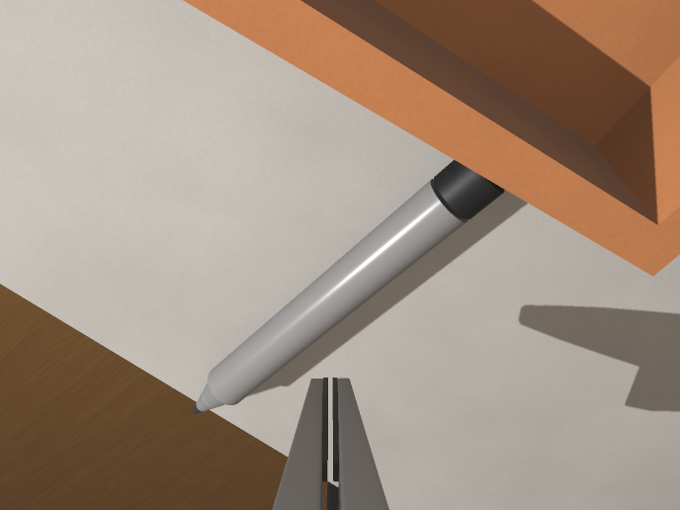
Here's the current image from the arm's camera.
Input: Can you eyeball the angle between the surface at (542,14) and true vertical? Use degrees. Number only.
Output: 90
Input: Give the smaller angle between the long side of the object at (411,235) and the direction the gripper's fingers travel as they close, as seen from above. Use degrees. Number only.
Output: 48
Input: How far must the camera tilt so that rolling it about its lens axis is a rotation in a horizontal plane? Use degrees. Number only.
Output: 37
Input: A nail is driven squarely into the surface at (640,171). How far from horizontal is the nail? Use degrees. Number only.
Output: 0
